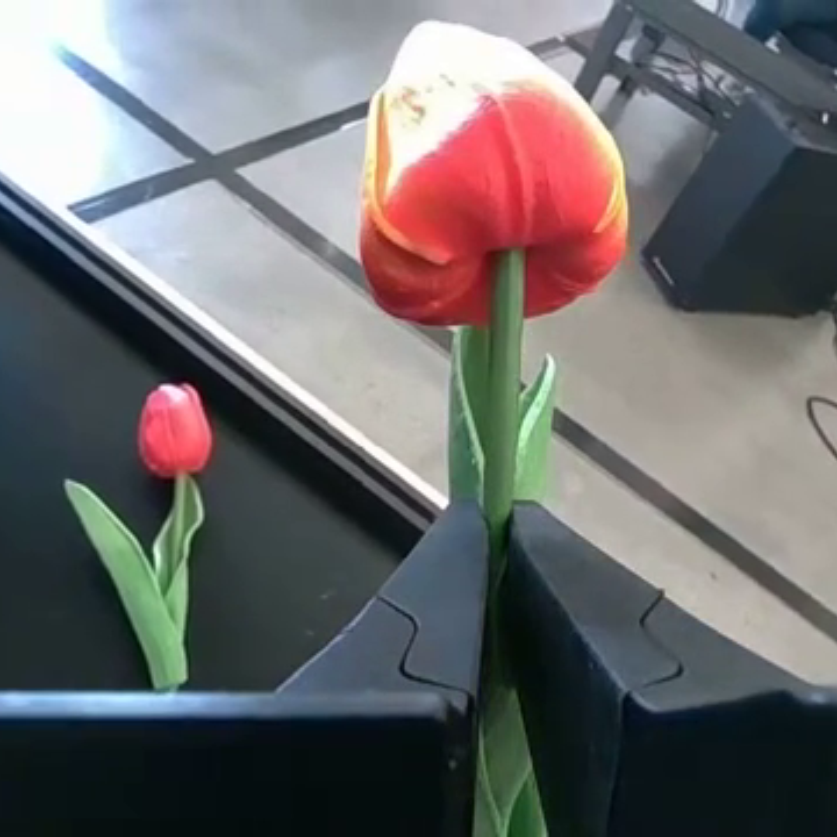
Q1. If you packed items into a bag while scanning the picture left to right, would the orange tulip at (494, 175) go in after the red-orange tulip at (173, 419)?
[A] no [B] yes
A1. B

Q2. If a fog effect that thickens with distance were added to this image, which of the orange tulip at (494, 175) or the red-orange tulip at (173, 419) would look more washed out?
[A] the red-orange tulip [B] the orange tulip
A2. A

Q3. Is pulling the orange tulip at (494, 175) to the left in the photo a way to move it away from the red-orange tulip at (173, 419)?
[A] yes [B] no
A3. B

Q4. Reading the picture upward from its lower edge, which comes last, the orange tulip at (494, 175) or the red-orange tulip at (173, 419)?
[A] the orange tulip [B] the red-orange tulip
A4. A

